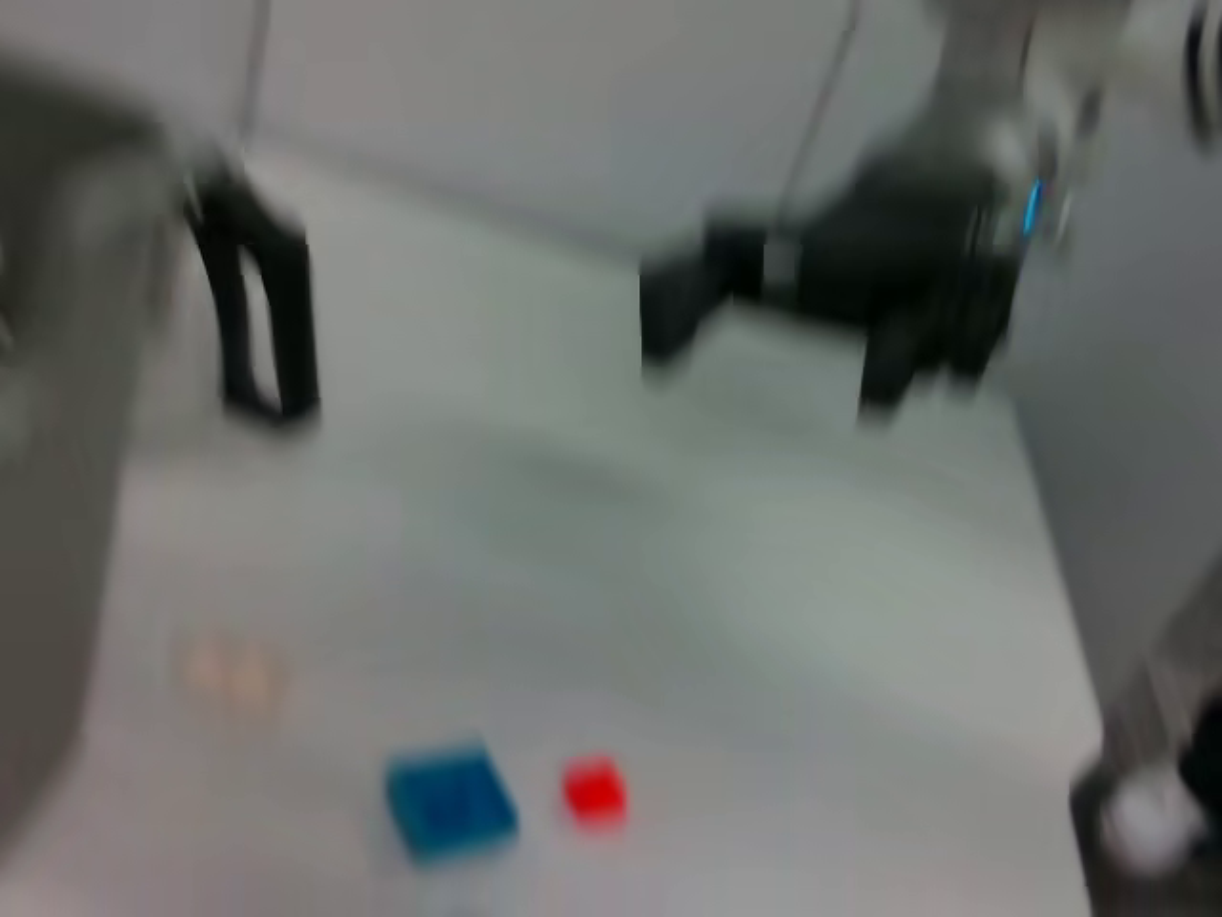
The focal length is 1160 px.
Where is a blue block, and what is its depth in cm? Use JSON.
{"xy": [451, 810], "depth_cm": 34.7}
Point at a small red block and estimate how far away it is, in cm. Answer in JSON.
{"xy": [596, 793], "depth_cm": 37.2}
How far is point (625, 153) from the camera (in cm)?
80.8
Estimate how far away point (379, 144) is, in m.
0.85
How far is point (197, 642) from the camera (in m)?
0.39
